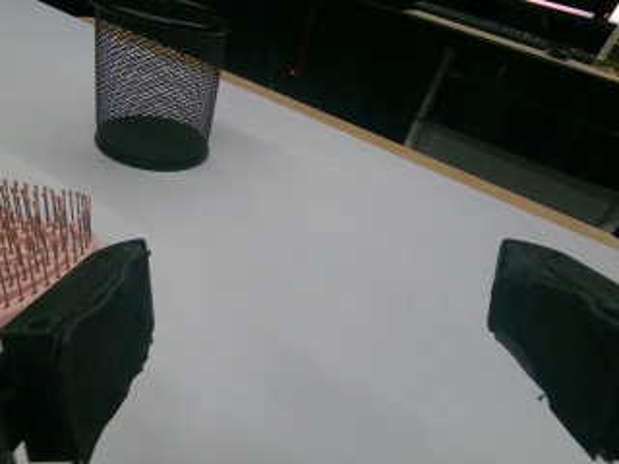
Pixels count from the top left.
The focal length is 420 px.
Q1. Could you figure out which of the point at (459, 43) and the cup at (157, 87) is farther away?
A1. The point at (459, 43)

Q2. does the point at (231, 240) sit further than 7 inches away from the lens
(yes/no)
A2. Yes

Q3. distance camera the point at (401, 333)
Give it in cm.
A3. About 22.2 centimetres

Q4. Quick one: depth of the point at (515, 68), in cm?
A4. About 99.7 centimetres

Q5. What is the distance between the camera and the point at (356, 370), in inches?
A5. About 7.6 inches

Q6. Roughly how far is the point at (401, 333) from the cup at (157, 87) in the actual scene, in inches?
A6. About 8.0 inches

